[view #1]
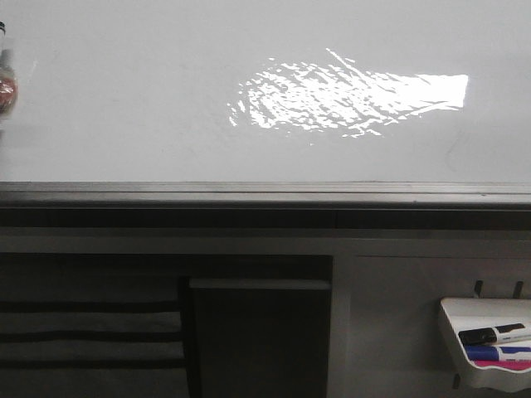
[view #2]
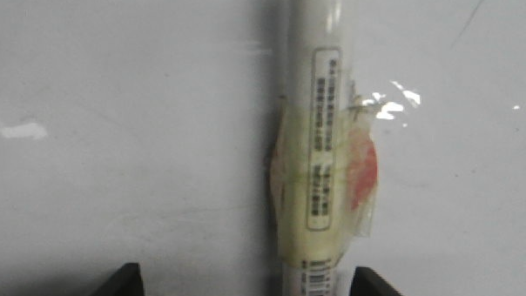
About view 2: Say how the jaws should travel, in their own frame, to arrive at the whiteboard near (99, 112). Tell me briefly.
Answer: Should be 41 millimeters to the left, 45 millimeters up and 23 millimeters forward.
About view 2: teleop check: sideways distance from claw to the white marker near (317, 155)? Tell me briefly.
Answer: Approximately 17 millimeters to the right.
